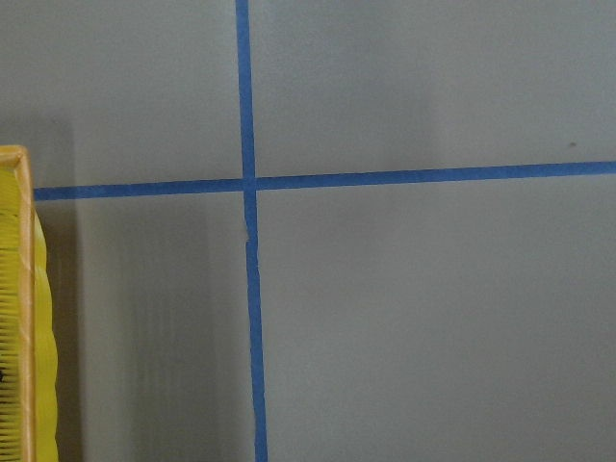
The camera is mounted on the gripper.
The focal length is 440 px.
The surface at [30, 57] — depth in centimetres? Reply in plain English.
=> 35.1 cm, roughly.
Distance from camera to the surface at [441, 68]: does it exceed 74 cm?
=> No.
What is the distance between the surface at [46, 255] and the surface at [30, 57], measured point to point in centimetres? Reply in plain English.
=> It's about 15.8 cm.
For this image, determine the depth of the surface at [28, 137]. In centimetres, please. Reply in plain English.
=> I'd say 34.9 cm.
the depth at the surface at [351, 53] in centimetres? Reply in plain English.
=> It's about 35.2 cm away.
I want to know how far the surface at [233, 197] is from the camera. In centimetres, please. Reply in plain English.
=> I'd say 35.2 cm.
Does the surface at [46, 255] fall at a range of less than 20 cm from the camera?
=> No.
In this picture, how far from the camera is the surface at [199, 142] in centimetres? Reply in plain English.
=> 35.1 cm from the camera.
